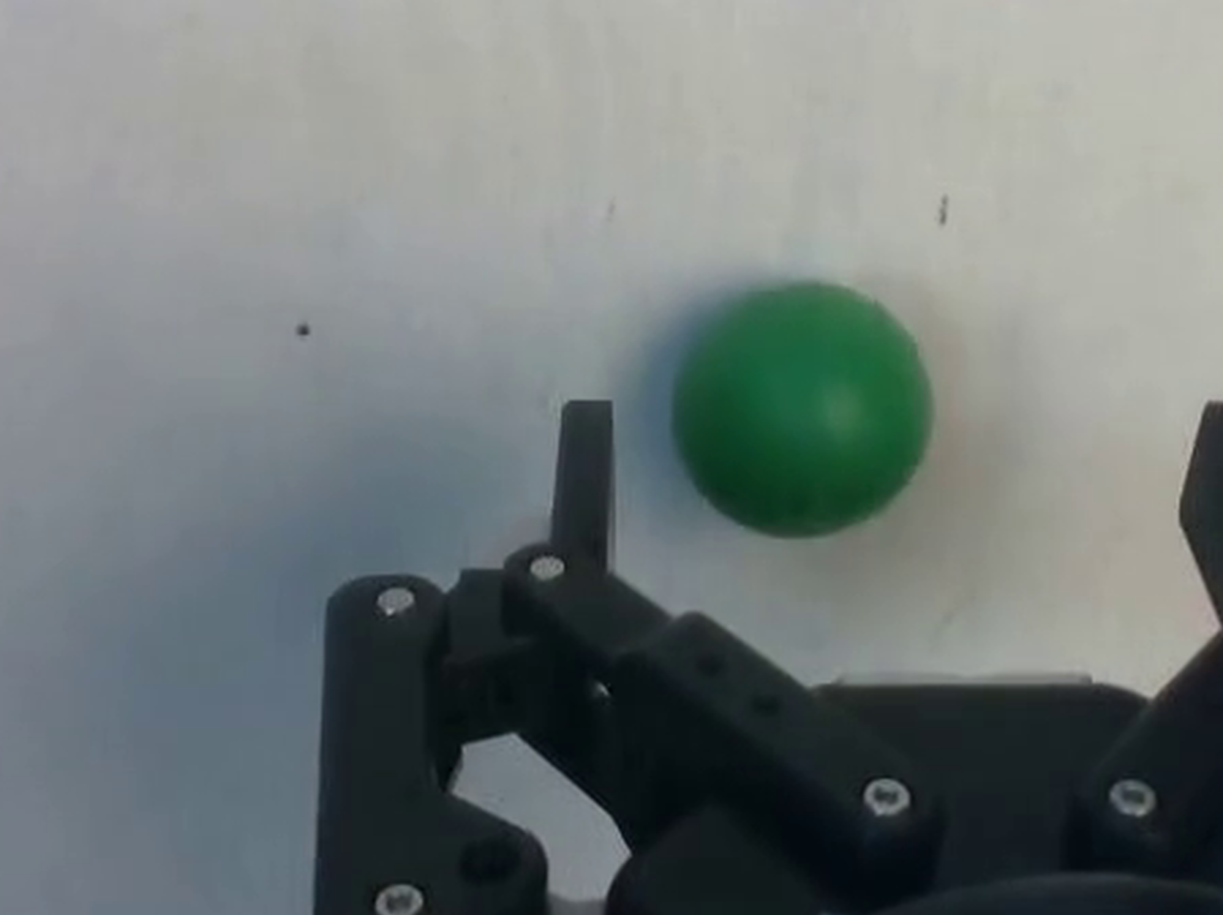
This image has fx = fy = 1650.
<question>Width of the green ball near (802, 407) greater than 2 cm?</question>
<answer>Yep</answer>
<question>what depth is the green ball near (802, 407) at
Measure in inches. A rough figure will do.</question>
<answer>10 in</answer>
